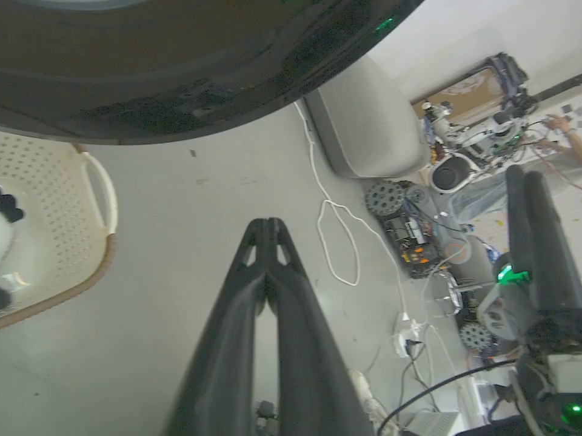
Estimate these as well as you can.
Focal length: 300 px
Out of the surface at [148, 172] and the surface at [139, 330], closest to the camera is the surface at [139, 330].
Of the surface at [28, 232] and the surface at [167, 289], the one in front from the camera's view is the surface at [28, 232].
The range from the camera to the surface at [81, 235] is 0.378 m.
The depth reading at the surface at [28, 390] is 0.355 m.
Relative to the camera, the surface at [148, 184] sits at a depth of 0.606 m.
